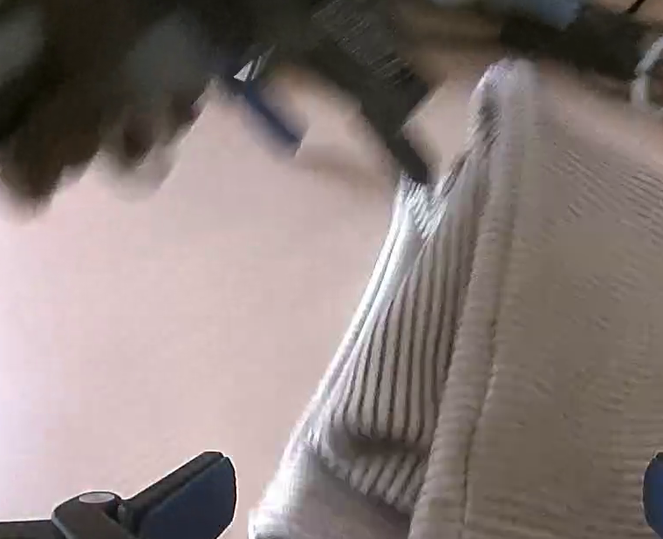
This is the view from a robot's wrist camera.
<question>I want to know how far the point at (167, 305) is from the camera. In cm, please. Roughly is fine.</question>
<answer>Roughly 27 centimeters.</answer>
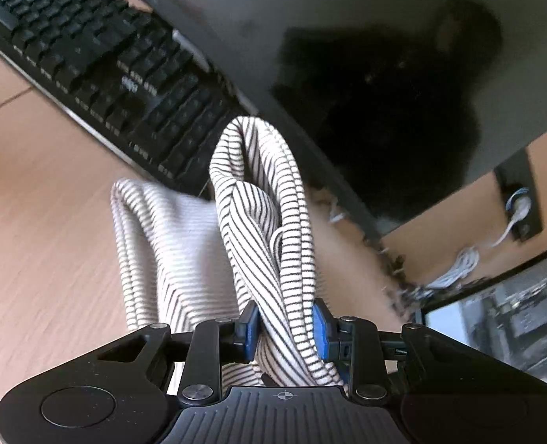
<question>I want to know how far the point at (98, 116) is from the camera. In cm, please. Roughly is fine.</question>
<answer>Roughly 19 centimeters.</answer>
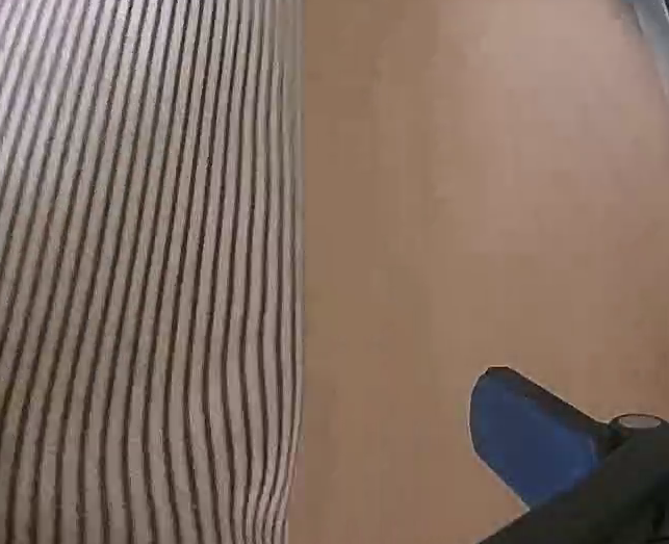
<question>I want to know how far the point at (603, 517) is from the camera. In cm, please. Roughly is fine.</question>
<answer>Roughly 8 centimeters.</answer>
